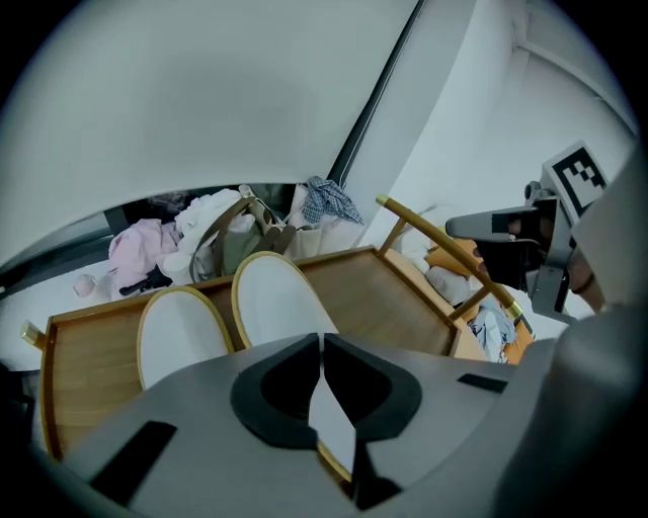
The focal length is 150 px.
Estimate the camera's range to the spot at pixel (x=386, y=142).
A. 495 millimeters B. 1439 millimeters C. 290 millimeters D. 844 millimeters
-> A
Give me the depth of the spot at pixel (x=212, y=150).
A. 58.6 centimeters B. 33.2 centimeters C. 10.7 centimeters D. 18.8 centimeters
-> B
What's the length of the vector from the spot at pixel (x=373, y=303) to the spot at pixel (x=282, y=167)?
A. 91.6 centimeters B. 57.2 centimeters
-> B
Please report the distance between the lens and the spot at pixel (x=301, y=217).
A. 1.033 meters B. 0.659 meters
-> B
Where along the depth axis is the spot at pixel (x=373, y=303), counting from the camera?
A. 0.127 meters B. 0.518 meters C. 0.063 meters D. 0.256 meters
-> D
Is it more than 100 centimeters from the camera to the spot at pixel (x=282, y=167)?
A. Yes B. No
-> B
